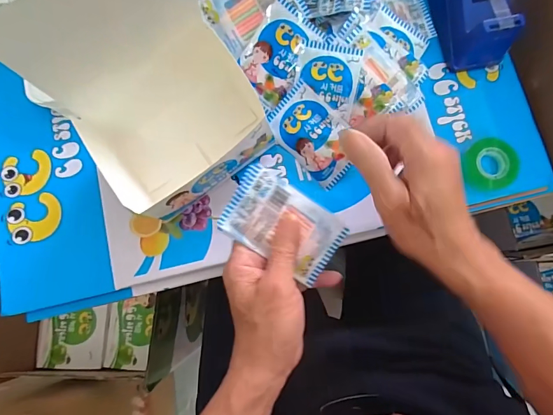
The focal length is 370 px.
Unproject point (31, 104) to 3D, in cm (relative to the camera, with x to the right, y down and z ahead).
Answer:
(-25.7, -10.9, 40.3)

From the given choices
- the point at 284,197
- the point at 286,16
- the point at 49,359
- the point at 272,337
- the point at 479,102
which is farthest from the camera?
the point at 49,359

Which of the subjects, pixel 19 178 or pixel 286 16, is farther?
pixel 19 178

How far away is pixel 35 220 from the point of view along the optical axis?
0.40 meters

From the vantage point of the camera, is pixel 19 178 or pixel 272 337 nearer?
pixel 272 337

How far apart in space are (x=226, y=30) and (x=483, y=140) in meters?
0.29

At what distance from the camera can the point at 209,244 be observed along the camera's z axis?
386mm

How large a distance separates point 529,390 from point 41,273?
0.47 m

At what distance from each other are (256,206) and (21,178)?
27.0cm

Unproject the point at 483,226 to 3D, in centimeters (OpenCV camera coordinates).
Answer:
(31.1, 2.9, 53.2)

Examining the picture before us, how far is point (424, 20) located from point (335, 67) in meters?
0.13

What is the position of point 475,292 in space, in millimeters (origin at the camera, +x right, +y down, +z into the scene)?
(148, 63, 263)

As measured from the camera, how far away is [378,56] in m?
0.37

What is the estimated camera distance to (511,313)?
0.863ft

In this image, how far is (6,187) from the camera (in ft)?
1.32

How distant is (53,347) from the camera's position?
62.4cm

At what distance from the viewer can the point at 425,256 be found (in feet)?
0.89

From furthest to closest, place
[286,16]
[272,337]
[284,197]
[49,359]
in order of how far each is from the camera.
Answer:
[49,359]
[286,16]
[284,197]
[272,337]

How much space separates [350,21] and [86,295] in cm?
38.8

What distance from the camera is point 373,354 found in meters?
0.42

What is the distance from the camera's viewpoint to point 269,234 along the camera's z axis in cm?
32.1

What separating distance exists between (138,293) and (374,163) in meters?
0.28
